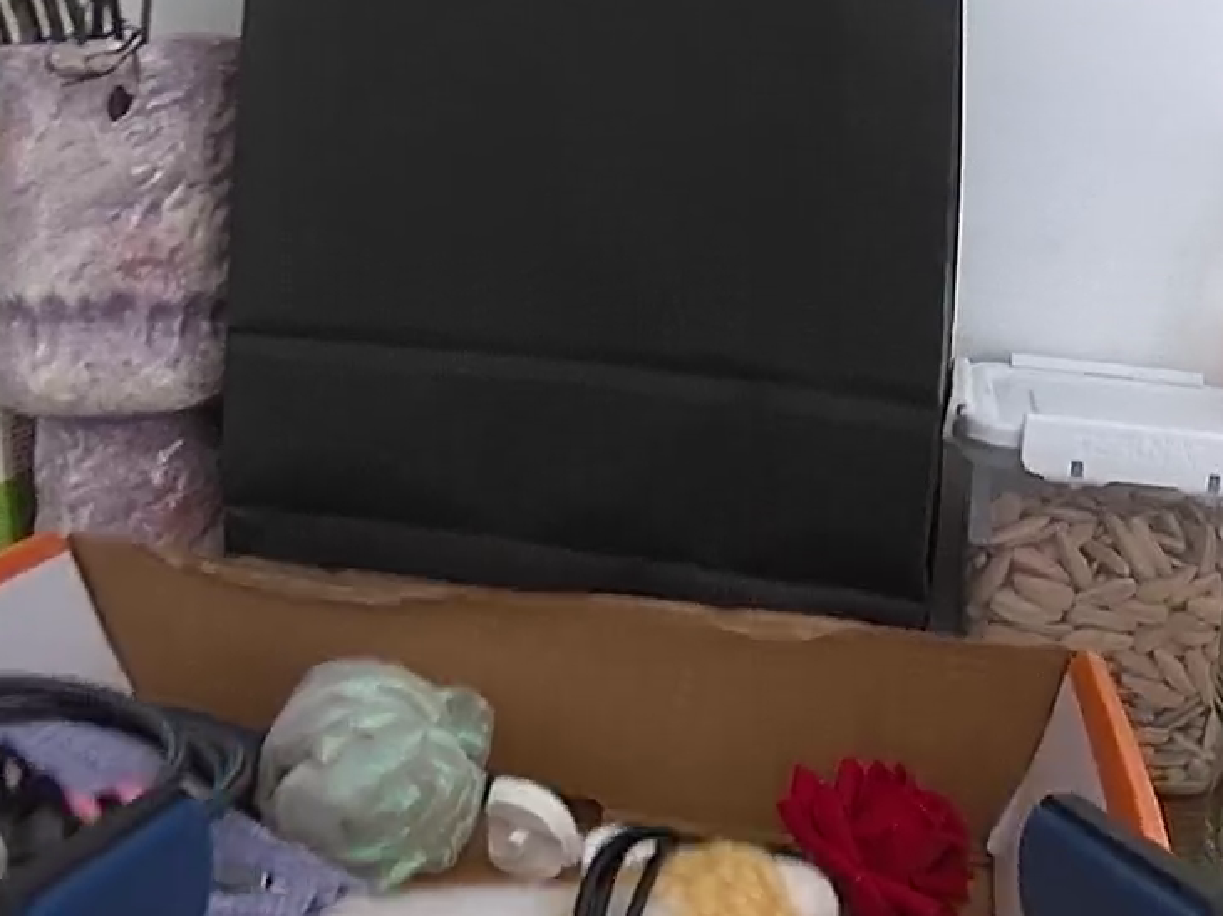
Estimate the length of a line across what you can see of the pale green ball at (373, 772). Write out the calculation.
True size ~ 6.1 cm
Edges: (266, 737), (481, 807)
Apparent size = sqrt((481 - 266)**2 + (807 - 737)**2) = 226 px
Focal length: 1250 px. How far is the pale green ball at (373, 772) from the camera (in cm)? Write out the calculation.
Depth = focal length * true size / apparent size = 1250 * 6.1 / 226 = 33.7 cm
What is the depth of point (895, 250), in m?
0.35
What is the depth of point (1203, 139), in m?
0.42
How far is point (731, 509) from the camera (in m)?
0.40
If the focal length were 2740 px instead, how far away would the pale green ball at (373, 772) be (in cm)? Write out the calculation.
Depth = focal length * true size / apparent size = 2740 * 6.1 / 226 = 74.0 cm
